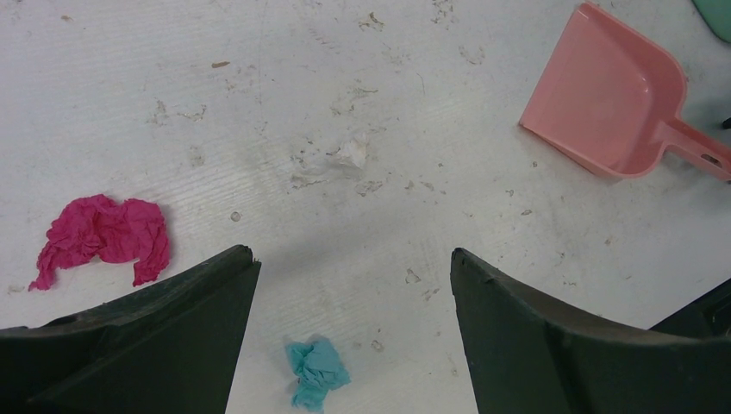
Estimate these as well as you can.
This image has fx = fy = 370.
how much left or right till im lined up with the pink dustpan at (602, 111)
Use cm.
Answer: right by 23.5
How much approach distance remains between the fingertips and the pink dustpan? Use cm.
Answer: 22.3
